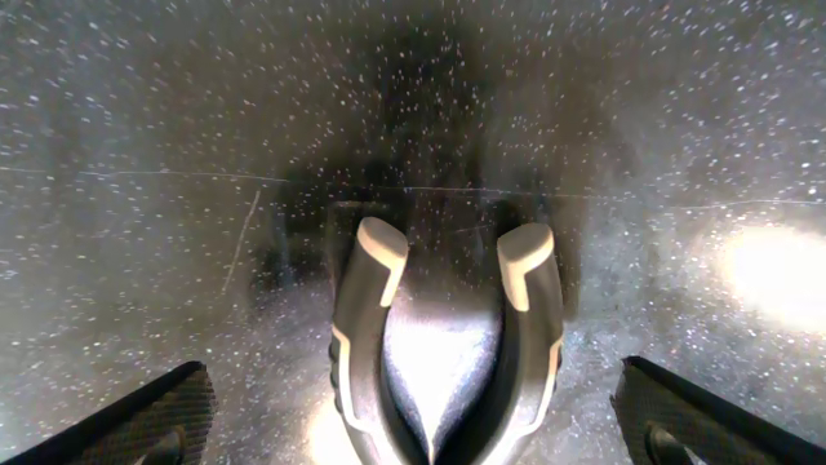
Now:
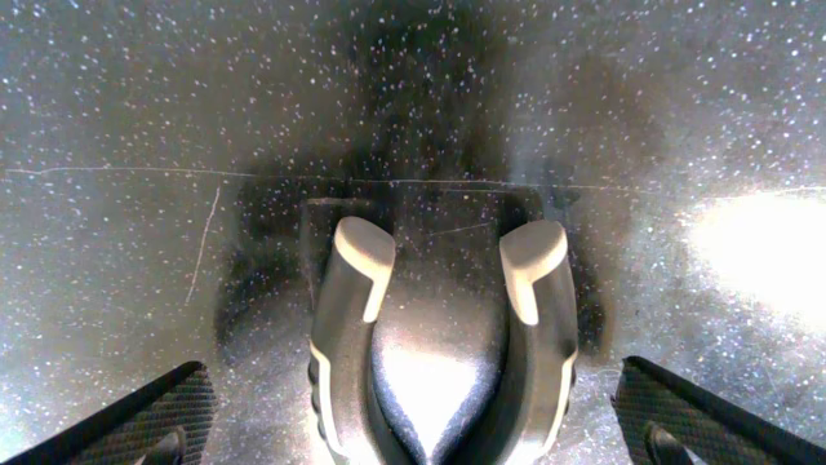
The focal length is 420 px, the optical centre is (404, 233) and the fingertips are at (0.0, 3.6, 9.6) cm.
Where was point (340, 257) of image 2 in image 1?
[361, 252]
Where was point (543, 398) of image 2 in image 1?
[533, 380]
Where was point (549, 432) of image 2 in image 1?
[537, 413]
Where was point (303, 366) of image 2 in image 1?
[322, 350]
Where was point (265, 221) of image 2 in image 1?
[296, 220]
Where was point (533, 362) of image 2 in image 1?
[524, 346]
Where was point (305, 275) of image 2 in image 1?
[327, 268]
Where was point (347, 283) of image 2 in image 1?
[367, 273]
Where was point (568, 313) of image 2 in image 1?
[555, 304]
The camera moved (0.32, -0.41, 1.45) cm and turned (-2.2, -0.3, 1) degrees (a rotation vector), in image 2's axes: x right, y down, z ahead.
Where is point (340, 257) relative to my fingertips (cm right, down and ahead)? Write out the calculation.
In image 1: (361, 252)
Lens distortion: small
With the camera's turn undone = (361, 252) rotated by (2.2, 0.3, -1) degrees = (363, 237)
Disparity in x = 363 - 340 = 23 px
Pixels from centre = 363 - 404 = -41 px
Depth = (focal length * move right - pixels from centre * move ahead) / disparity = (420 * 0.32 - (-41) * 1.45) / 23 = (134.4 - (-59.45)) / 23 = 193.85 / 23 = 8.4 cm
Right of the camera = (x - centre x) * depth / focal length = (340 - 404) * 8.4 / 420 = -1.3 cm
Down from the camera = (y - centre y) * depth / focal length = (257 - 233) * 8.4 / 420 = 0.5 cm
Offset = (right, down, depth) - fingertips = (-1.3, 0.5, 8.4) - (0.0, 3.6, 9.6) = (-1.3, -3.1, -1.2) cm
Between the fingers? no
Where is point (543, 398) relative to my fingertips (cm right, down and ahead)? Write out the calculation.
In image 1: (533, 380)
Lens distortion: small
With the camera's turn undone = (533, 380) rotated by (2.2, 0.3, -1) degrees = (536, 360)
Disparity in y = 360 - 398 = -38 px
Pixels from centre = 360 - 233 = 127 px
Depth = (focal length * move down - pixels from centre * move ahead) / disparity = (420 * (-0.41) - 127 * 1.45) / (-38) = (-172.2 - 184.15) / (-38) = -356.35 / (-38) = 9.4 cm
Right of the camera = (x - centre x) * depth / focal length = (543 - 404) * 9.4 / 420 = 3.1 cm
Down from the camera = (y - centre y) * depth / focal length = (398 - 233) * 9.4 / 420 = 3.7 cm
Offset = (right, down, depth) - fingertips = (3.1, 3.7, 9.4) - (0.0, 3.6, 9.6) = (3.1, 0.1, -0.2) cm
Between the fingers? maybe
